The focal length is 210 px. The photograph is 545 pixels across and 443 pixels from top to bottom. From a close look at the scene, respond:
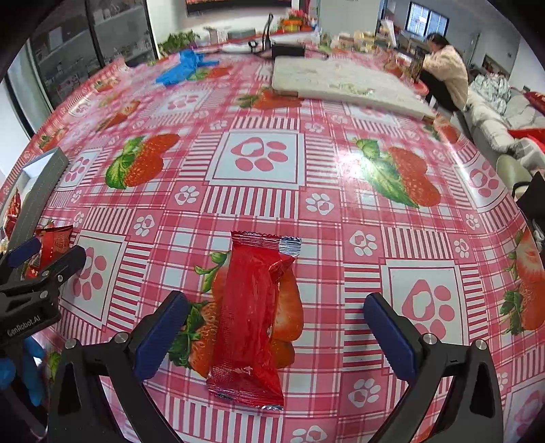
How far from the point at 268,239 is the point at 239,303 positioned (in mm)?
38

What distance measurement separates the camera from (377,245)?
0.410ft

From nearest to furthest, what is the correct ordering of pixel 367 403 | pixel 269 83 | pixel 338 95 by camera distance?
pixel 367 403 < pixel 338 95 < pixel 269 83

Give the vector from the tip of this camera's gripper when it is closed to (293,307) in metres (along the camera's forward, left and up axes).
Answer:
(-0.021, -0.009, -0.004)

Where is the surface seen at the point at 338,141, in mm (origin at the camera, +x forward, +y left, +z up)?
(173, -58, 84)

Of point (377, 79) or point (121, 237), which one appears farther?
point (377, 79)

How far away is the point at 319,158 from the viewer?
0.527 feet

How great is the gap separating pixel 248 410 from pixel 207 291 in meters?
0.071

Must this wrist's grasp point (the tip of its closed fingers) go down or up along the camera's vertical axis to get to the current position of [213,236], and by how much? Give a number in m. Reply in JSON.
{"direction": "up", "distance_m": 0.034}

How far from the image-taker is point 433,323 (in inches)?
3.85

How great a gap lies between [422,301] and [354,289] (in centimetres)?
5.1

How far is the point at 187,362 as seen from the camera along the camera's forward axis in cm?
9.2

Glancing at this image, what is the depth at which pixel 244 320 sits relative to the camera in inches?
3.47

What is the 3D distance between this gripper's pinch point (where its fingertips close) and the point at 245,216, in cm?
5.1

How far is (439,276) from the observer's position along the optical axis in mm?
112

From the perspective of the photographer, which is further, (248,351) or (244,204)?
(244,204)

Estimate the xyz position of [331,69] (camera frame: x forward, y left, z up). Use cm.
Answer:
(26.3, -9.6, 27.3)

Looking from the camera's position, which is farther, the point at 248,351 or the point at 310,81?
the point at 310,81

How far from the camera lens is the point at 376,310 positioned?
0.089m

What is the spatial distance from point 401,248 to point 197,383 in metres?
0.150

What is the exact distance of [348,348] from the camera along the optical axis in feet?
0.316

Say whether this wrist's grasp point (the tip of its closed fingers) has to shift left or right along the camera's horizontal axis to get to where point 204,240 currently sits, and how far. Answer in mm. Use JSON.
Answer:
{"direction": "left", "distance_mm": 45}

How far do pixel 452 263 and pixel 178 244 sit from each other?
196 mm

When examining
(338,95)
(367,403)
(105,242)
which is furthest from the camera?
(338,95)

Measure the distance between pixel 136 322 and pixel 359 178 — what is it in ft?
0.614

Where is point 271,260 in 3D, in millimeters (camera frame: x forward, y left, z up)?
(103, 1, -14)

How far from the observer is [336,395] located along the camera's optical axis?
0.083 meters
